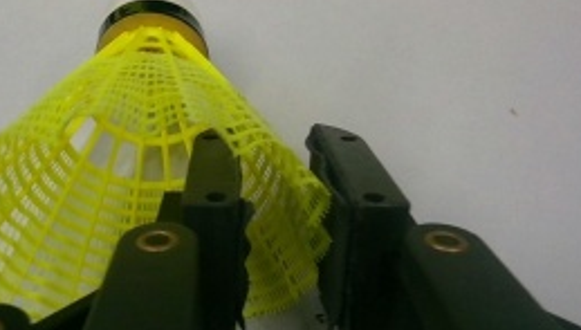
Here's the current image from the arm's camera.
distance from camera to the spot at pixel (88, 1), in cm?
14.8 centimeters

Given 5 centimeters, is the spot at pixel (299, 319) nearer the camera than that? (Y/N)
N

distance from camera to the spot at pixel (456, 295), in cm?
6.4 centimeters

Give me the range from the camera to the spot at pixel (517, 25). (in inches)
5.4 inches

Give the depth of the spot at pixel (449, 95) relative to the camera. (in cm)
12.7 centimeters

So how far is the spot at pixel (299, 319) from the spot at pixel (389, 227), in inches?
1.3 inches

